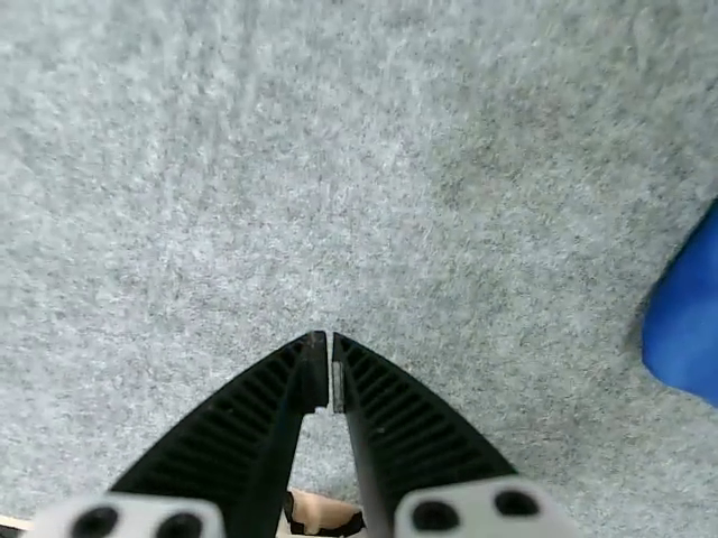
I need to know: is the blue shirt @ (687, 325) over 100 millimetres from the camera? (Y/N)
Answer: Y
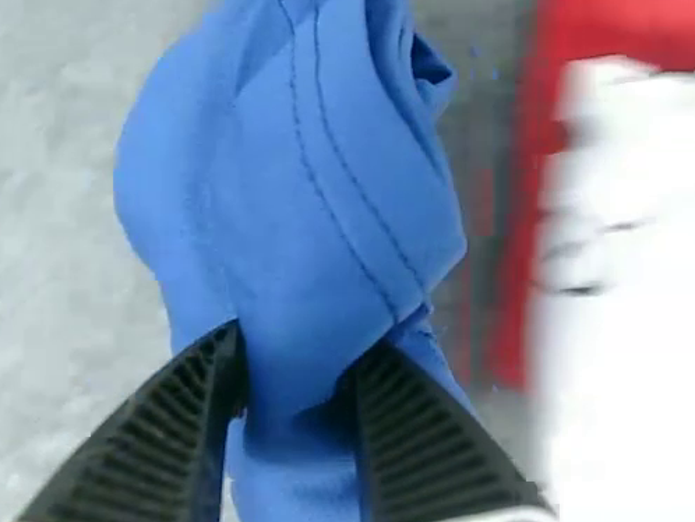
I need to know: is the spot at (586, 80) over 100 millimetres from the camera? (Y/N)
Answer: Y
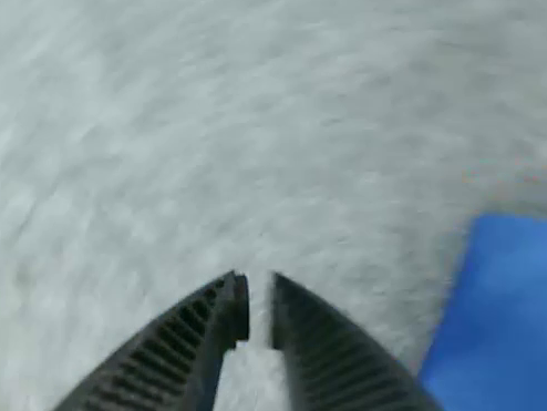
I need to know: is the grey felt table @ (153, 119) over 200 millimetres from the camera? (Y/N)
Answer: Y
